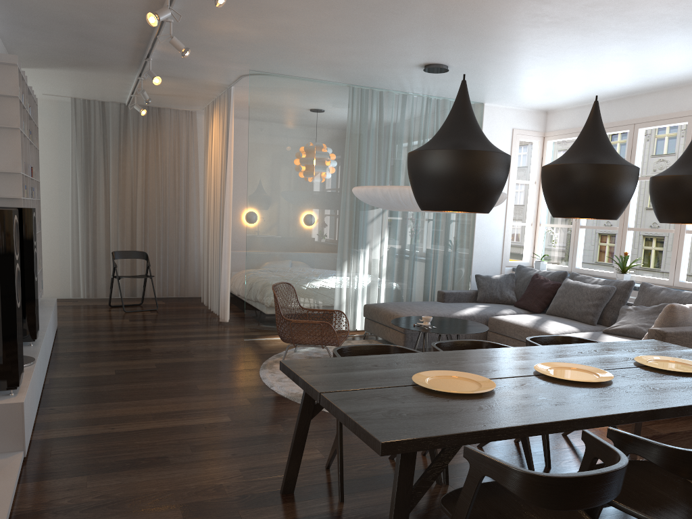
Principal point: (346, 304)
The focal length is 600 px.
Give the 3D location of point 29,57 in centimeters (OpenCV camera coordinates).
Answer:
(-313, -245, 592)

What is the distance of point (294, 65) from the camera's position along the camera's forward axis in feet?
18.9

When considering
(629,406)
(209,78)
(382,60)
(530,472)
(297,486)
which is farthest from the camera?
(209,78)

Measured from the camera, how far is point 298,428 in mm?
2882

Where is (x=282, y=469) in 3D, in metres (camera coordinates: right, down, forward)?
(-0.35, 0.90, 3.24)

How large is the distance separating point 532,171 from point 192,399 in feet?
140

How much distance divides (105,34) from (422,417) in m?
4.55

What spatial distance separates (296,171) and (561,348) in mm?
3825

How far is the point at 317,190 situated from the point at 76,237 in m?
3.93

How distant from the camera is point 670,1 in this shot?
12.2 ft

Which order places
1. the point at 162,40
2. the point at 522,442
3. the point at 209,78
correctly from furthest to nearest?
the point at 209,78
the point at 162,40
the point at 522,442

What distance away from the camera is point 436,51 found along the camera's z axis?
5.08 metres

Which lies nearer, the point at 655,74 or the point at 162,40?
the point at 162,40

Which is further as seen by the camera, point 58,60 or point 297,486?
point 58,60

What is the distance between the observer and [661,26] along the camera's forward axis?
419cm

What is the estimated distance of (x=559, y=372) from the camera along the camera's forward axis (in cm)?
287

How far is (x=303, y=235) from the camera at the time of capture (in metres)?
6.53

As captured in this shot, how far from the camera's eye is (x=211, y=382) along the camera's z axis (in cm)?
480

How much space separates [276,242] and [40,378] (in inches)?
112

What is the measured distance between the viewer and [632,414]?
2.30 m

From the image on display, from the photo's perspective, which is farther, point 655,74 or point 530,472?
point 655,74

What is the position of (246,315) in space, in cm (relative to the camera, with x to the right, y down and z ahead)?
(-106, 12, 642)

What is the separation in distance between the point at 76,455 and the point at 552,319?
14.8 ft
